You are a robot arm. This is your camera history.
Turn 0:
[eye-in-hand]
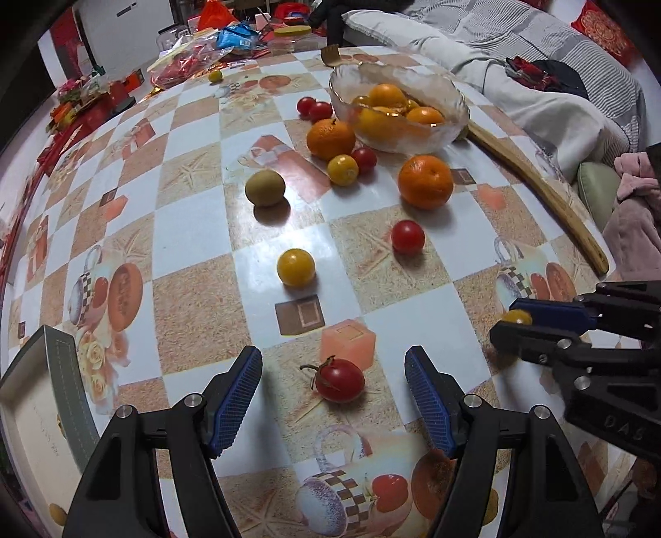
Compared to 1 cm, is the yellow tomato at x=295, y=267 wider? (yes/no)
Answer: yes
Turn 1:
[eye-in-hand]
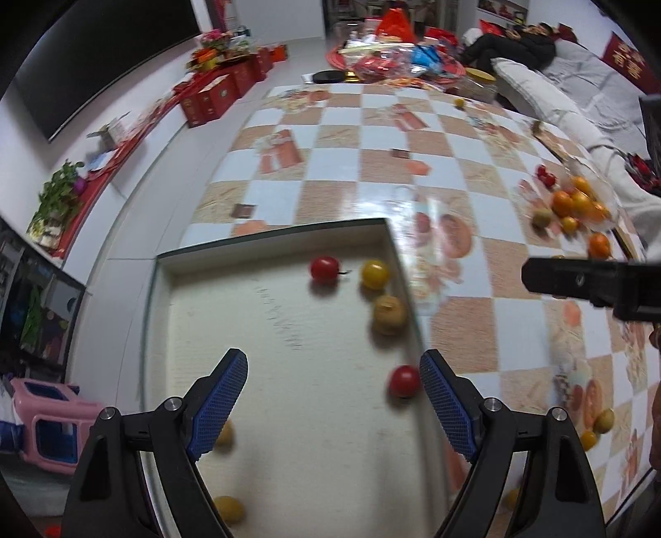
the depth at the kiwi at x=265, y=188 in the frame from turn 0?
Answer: about 15.0 cm
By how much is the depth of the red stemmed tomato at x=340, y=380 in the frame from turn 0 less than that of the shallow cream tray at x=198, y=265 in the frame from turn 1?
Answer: 10.0 cm
